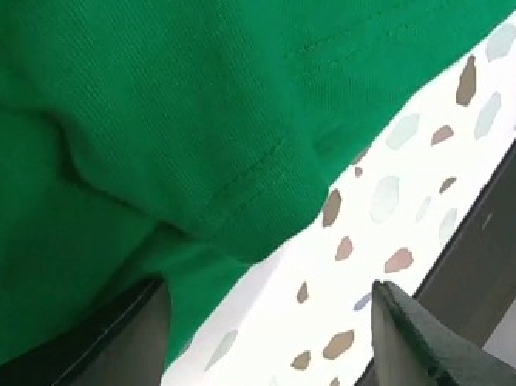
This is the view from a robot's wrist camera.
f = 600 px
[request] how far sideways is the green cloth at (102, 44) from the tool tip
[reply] The lateral move that lines the hand up with the green cloth is 0.9 inches left.
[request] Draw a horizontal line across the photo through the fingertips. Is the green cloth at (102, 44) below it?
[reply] No.
